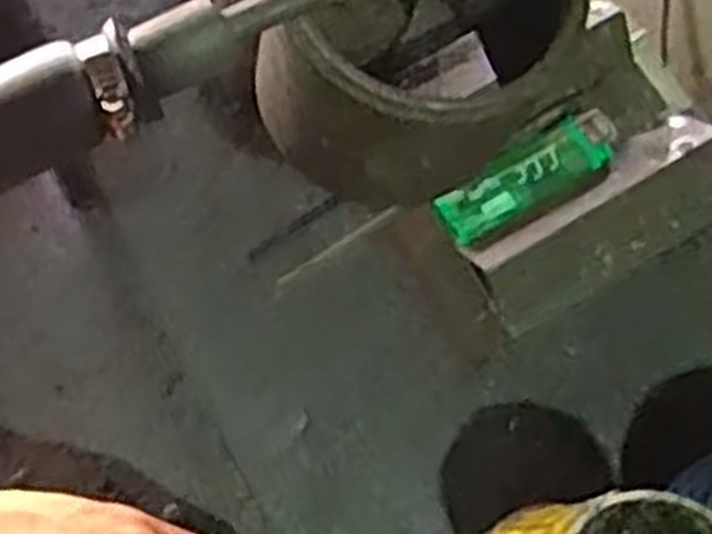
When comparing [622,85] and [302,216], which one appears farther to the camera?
[302,216]

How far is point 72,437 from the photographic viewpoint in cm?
48.3

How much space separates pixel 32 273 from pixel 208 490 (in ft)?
0.433

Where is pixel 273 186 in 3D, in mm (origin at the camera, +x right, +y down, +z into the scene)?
(-41, -40, 526)

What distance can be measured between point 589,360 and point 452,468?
0.081 m

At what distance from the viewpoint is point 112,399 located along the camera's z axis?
48.9cm

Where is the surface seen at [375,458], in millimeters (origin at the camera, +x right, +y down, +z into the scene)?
(7, 86, 496)

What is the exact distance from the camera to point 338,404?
50.0 cm

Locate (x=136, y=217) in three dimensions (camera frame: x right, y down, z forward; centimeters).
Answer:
(-10.8, -2.4, 51.5)

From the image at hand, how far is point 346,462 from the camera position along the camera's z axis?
1.621ft

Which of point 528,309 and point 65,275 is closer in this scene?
point 528,309

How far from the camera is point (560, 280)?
0.444 metres

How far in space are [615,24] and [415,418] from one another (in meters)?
0.193

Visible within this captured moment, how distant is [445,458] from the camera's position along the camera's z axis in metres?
0.499

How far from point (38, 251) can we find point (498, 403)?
0.744 ft

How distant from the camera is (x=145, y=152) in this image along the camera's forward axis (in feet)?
1.722

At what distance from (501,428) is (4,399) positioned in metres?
0.227

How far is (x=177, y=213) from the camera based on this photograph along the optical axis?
518mm

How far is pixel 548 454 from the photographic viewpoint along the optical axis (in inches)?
19.79

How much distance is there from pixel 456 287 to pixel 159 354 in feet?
0.461

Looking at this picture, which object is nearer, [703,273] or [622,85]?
[622,85]
